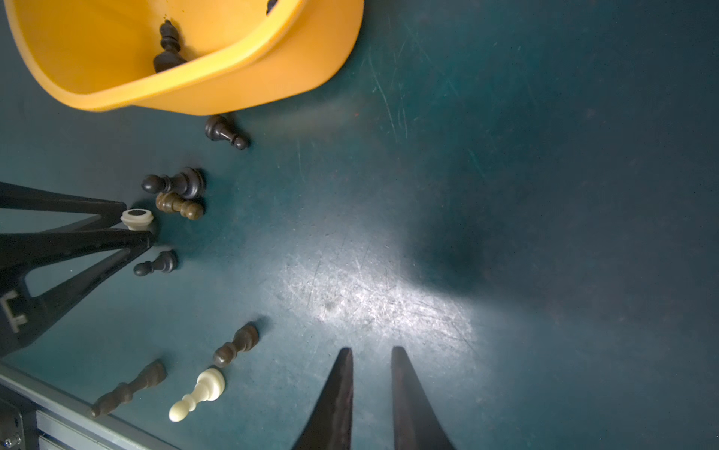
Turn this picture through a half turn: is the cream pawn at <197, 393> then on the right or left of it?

right

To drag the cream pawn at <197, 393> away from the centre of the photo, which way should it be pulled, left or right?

left

